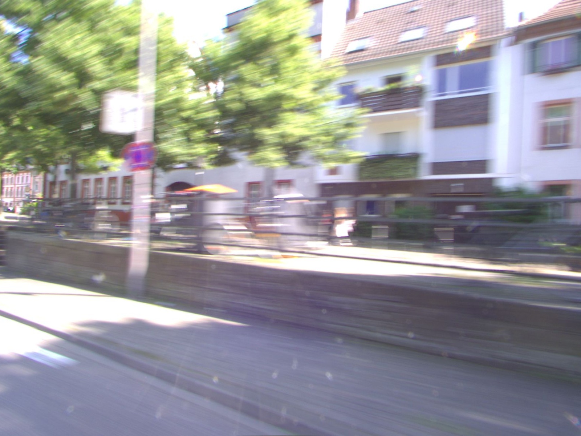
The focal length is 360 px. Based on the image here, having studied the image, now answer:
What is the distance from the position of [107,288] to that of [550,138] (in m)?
17.8

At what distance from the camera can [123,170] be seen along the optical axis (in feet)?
98.5

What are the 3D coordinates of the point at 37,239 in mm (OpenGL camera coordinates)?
(-7104, -594, -9769)

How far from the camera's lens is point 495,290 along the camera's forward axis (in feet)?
14.4

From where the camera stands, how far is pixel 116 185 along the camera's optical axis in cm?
3076

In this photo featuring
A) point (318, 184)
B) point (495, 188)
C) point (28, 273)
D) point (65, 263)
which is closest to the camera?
point (65, 263)

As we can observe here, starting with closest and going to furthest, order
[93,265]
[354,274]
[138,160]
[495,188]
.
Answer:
[354,274] < [138,160] < [93,265] < [495,188]

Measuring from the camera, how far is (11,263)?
10.7m

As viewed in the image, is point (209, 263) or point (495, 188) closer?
point (209, 263)

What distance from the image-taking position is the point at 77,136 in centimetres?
961

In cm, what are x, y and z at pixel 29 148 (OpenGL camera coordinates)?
(-1165, 297, -1559)

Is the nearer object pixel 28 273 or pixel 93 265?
pixel 93 265

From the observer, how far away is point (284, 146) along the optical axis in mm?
13036

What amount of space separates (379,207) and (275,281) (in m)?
14.6

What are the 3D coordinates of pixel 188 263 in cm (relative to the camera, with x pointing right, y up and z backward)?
(-182, -79, -630)

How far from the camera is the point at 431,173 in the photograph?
57.2 feet

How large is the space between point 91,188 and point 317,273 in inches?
1314

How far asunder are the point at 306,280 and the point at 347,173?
15.2 meters

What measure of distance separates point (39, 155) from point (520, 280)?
60.3 feet

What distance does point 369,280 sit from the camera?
15.2 feet

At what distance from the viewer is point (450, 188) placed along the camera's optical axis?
1711cm

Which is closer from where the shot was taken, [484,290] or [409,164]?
[484,290]

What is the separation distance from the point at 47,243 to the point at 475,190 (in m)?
16.7
